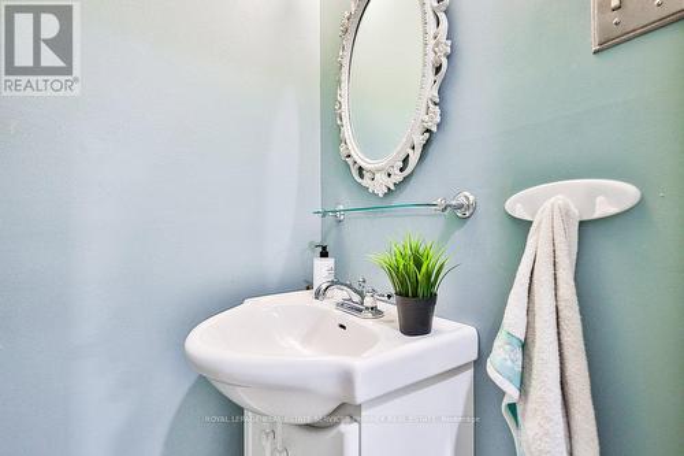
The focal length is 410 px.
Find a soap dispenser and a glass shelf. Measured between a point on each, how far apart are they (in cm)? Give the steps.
Soap dispenser: pixel (323, 266), depth ≈ 120.3 cm
Glass shelf: pixel (439, 204), depth ≈ 92.0 cm
Offset in the image plane ≈ 31.7 cm
Depth offset = 120.3 - 92.0 = 28.3 cm
Total distance = √(offset in the image plane² + depth offset²) = √(31.7² + 28.3²) = 42.5 cm
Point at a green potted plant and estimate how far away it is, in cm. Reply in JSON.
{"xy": [415, 281], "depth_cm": 80.8}
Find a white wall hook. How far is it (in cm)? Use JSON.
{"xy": [579, 196], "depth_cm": 68.7}
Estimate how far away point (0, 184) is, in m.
1.022
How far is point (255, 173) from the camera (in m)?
1.274
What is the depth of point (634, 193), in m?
0.635
